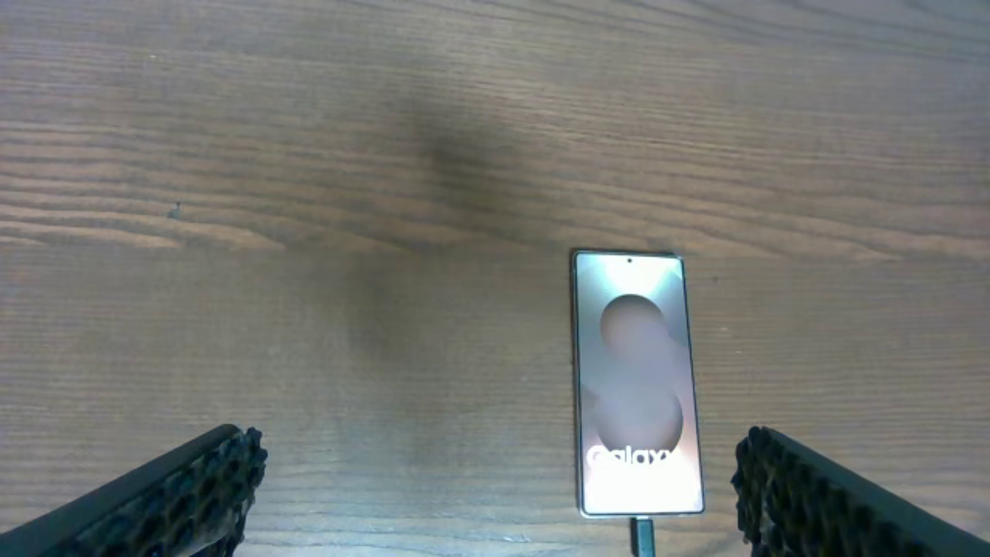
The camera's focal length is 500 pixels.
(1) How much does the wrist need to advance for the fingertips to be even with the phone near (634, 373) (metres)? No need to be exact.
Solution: 0.19 m
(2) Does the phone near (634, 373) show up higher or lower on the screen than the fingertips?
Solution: higher
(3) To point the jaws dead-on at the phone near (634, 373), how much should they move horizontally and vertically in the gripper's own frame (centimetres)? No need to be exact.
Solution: 9 cm right / 12 cm down
